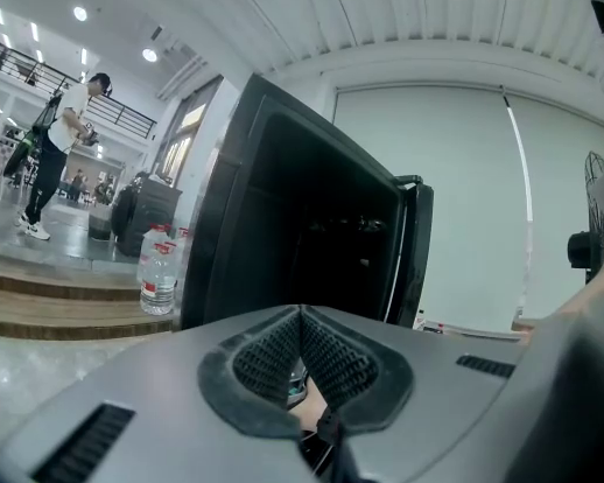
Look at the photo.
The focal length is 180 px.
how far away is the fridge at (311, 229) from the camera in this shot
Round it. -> ~0.53 m
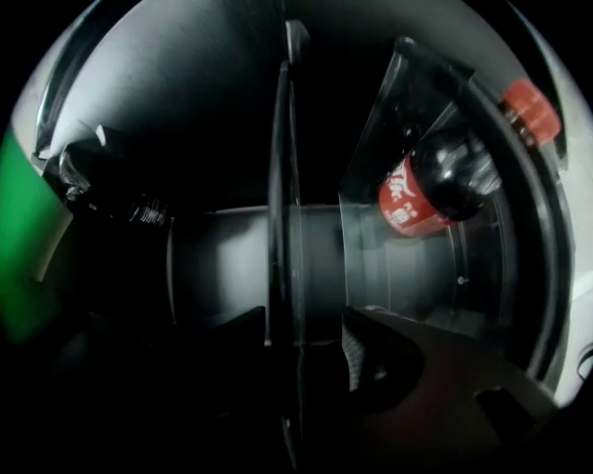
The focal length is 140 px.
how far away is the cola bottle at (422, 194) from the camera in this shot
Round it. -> ~0.07 m
